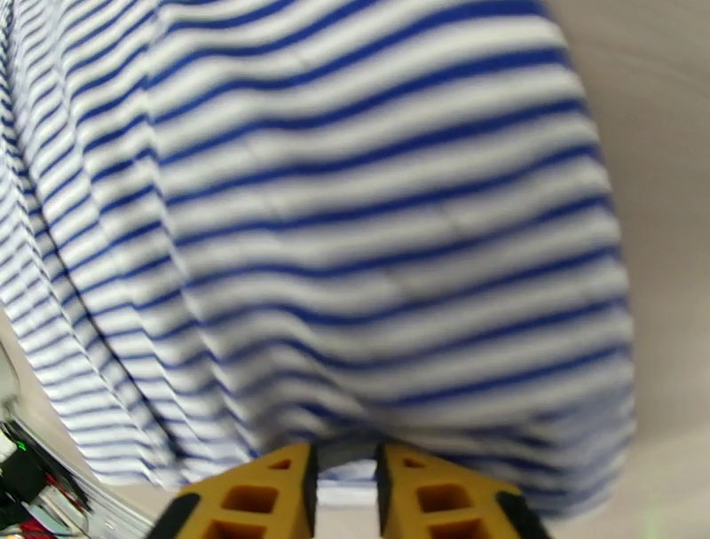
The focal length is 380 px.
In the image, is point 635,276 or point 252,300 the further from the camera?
point 252,300

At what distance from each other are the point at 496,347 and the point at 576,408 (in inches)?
1.12

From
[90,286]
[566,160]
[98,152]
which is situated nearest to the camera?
[566,160]

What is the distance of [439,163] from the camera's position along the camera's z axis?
6.7 cm

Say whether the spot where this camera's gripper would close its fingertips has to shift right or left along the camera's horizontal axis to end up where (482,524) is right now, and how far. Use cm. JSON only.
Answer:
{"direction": "right", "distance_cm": 2.2}

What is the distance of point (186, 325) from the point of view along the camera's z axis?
0.299 feet

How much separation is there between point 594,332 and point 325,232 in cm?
6.3

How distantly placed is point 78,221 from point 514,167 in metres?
0.130

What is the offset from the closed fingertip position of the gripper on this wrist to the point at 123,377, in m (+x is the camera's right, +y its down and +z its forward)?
(-0.089, -0.010, 0.026)

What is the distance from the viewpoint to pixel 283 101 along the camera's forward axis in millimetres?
70

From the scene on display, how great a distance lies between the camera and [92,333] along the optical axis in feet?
0.374

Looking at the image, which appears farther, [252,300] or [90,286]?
[90,286]

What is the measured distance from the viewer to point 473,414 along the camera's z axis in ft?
0.260

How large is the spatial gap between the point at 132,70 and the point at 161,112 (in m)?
0.023

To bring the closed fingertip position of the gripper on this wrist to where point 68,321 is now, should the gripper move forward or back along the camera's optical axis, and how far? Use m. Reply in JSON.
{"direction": "forward", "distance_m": 0.022}

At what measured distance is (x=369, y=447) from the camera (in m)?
0.087

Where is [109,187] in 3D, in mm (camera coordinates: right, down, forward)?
(-69, -24, 85)

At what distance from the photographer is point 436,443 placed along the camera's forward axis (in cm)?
8.4

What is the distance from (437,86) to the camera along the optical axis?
0.062 m

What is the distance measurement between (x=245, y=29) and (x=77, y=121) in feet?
0.218

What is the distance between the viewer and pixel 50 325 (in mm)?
120

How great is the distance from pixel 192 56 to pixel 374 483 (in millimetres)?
120

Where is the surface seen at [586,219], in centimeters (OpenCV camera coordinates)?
(4.6, -1.1, 6.3)

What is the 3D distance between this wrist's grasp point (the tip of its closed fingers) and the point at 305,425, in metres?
0.018

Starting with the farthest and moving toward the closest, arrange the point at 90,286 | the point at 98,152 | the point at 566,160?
1. the point at 90,286
2. the point at 98,152
3. the point at 566,160

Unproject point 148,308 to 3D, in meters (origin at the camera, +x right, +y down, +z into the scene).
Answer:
(-0.056, 0.010, 0.091)

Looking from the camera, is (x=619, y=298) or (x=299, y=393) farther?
(x=299, y=393)
